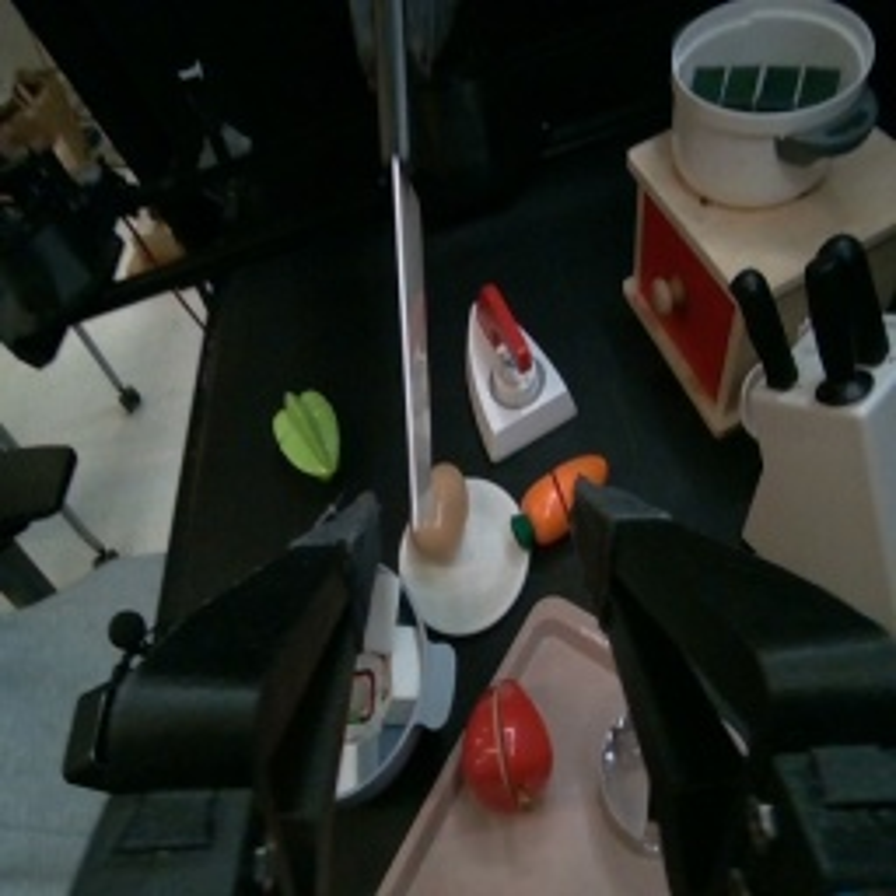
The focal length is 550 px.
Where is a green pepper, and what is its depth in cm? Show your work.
Pixel: (309, 435)
Opposite edges: (274, 435), (341, 435)
Span in pixels = 341 − 274 = 67 px
Real span ≈ 5.9 cm
Distance = focal length × real span / span in pixels = 550 × 5.9 / 67 = 48.4 cm
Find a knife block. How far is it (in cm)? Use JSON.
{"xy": [834, 421], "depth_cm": 27.4}
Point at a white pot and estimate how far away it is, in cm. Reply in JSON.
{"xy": [771, 89], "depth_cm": 36.5}
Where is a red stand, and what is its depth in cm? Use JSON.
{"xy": [698, 267], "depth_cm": 38.8}
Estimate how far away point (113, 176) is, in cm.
73.4
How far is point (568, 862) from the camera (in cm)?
31.2
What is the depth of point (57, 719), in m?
0.55
